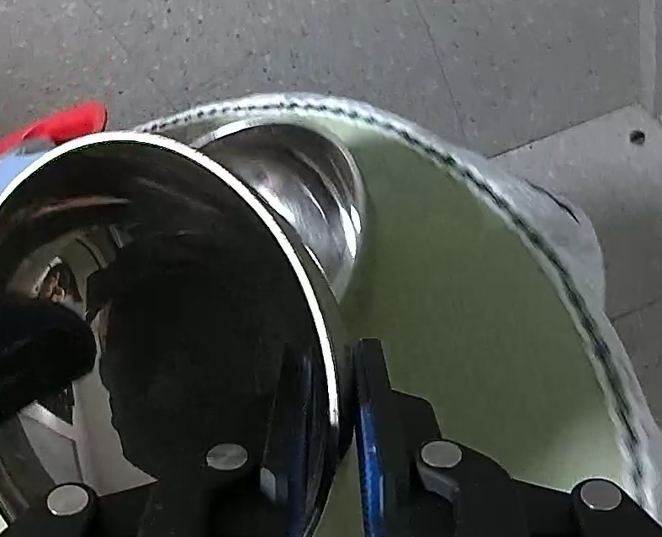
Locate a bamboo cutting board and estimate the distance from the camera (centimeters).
This image doesn't seem to have a bamboo cutting board in it.
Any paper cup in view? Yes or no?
No.
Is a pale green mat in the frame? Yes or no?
Yes.
